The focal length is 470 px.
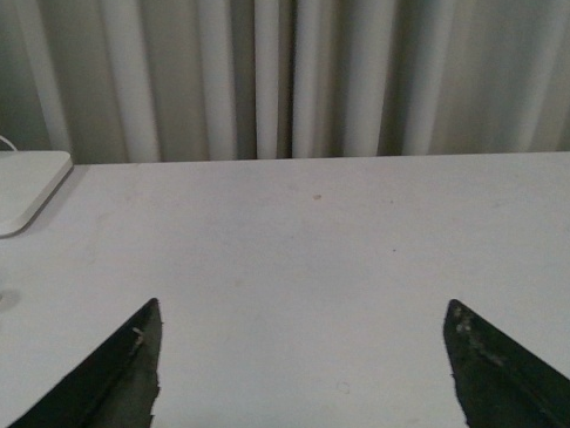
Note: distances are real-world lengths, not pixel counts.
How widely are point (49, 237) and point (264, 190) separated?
219 mm

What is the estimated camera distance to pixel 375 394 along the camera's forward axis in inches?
11.36

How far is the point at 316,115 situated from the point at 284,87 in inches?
2.05

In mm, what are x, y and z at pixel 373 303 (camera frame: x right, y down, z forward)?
(66, 67, 358)

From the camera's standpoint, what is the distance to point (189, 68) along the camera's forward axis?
1.856ft

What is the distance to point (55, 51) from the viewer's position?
518 millimetres

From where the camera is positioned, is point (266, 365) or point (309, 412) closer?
point (309, 412)

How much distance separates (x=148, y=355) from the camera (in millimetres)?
87

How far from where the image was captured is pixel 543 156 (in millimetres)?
596

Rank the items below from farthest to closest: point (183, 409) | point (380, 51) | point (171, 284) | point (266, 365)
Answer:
point (380, 51) > point (171, 284) > point (266, 365) > point (183, 409)

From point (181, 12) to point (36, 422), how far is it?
1.780ft

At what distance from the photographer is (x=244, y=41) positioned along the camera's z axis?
0.536m

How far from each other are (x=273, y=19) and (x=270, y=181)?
176mm

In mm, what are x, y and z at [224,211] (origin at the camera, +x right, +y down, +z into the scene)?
(-61, -2, 468)

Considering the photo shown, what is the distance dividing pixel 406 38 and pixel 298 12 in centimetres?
13.6

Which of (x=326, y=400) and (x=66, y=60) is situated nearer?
(x=326, y=400)

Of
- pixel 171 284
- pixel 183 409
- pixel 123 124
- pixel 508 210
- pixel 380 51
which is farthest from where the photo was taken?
pixel 123 124

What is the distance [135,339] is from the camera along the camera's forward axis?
0.270ft

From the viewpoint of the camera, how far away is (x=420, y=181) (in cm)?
53.2

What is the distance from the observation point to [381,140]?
2.019ft

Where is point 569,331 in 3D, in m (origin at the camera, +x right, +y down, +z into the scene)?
(0.199, 0.082, 0.339)

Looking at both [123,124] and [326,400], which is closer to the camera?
[326,400]
